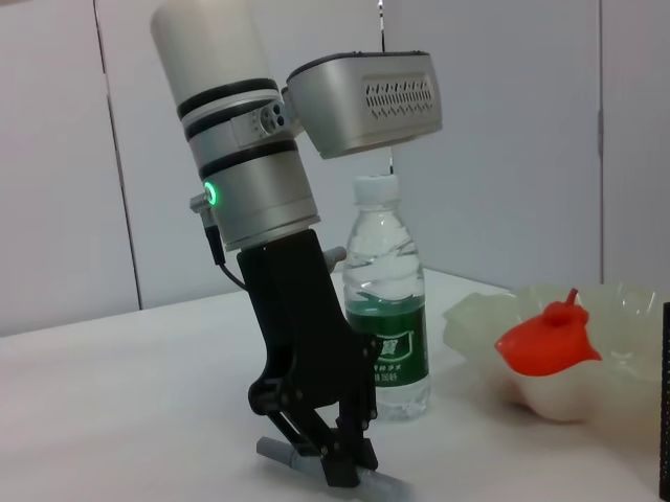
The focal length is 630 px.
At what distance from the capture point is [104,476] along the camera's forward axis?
0.437 meters

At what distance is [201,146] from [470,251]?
1.982 ft

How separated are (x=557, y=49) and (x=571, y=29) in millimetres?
26

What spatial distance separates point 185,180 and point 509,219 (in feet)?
1.447

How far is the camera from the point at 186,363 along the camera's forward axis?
0.645 m

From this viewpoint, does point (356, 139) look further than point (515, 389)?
No

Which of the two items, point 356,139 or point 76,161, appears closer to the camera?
point 356,139

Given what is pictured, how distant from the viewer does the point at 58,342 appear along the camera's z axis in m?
0.755

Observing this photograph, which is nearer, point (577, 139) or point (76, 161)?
point (577, 139)

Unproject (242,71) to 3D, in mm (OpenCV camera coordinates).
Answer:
(-50, -92, 322)

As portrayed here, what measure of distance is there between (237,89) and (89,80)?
577mm

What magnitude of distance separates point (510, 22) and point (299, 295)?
0.539 metres

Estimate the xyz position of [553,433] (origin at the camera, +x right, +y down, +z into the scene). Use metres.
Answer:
(0.145, 0.124, 0.439)

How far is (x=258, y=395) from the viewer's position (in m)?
0.343

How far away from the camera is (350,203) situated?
3.290 ft

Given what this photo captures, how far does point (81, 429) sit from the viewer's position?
513 mm

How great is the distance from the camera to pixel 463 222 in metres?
0.880

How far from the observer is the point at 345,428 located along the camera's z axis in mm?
372

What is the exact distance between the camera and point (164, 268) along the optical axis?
89.7 cm

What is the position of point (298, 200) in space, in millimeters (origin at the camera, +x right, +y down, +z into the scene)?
(-23, -28, 336)

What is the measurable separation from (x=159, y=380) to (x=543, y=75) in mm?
516

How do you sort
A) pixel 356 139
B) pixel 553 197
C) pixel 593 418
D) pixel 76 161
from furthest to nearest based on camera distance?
pixel 76 161, pixel 553 197, pixel 593 418, pixel 356 139

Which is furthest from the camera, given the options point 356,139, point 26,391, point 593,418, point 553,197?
point 553,197
